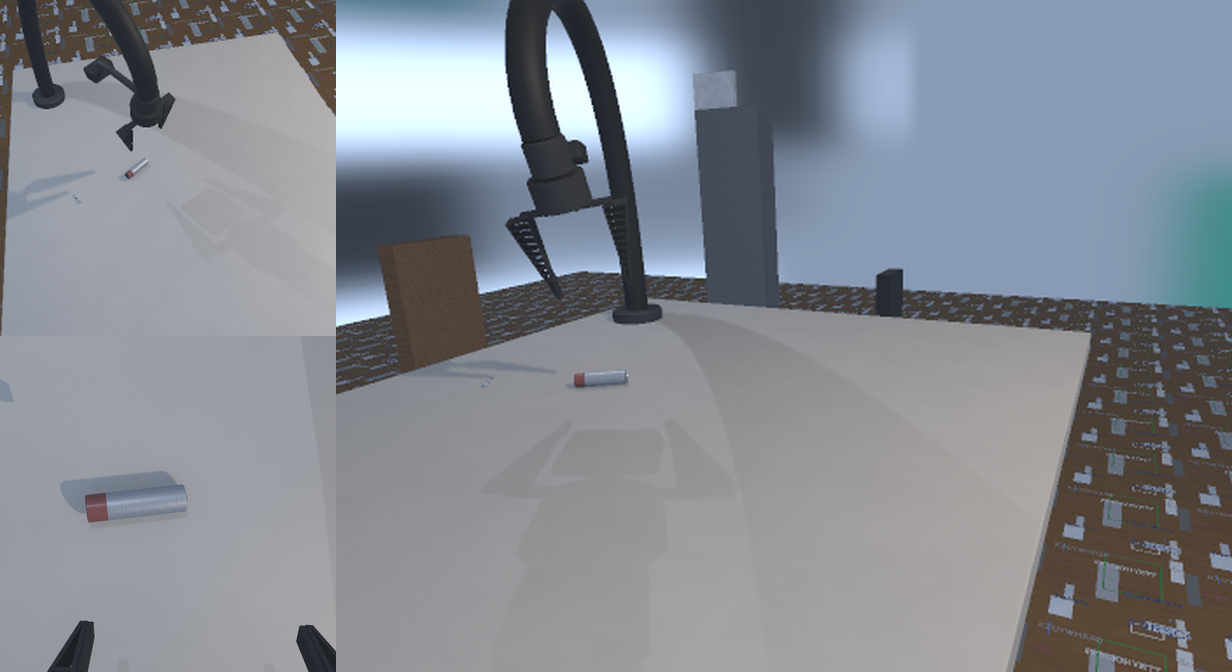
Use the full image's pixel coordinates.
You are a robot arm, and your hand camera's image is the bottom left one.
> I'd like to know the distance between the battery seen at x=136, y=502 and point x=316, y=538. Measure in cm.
14.0
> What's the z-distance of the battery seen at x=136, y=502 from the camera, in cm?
26.3
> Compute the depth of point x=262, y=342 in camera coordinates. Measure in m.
0.277
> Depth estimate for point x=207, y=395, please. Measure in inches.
10.9
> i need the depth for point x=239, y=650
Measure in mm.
313
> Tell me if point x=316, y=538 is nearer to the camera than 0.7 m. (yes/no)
yes
